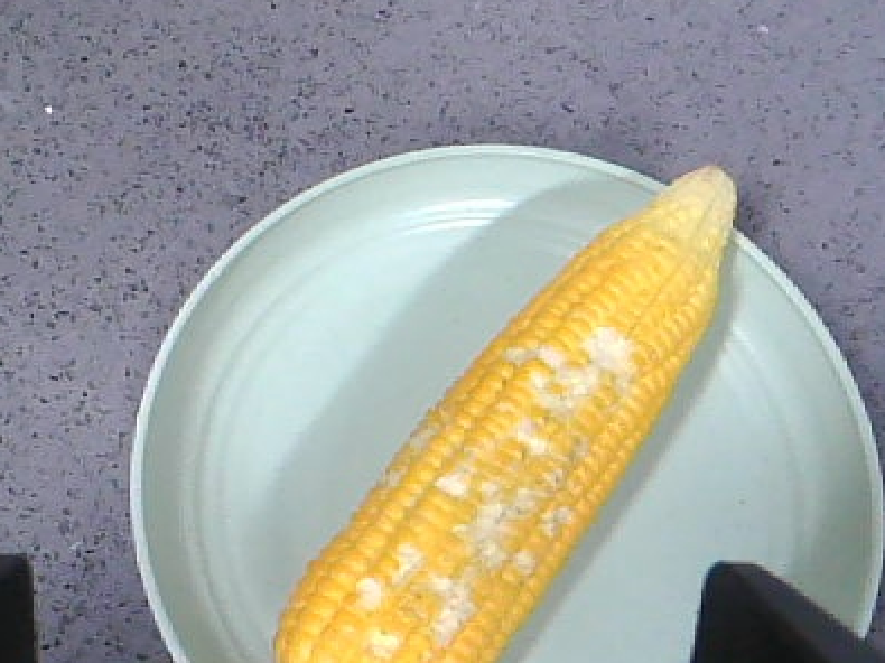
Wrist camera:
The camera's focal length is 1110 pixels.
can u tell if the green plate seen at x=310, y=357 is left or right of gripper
left
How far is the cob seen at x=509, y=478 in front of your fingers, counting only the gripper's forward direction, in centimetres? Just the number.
12.9
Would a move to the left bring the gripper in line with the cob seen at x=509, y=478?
No.
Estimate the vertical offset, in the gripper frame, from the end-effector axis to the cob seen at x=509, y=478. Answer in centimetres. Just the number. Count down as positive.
4.6
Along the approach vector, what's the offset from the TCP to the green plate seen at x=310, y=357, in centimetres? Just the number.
19.5
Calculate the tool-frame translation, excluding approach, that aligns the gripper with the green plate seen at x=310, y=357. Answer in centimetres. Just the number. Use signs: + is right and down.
-1.7, 4.1
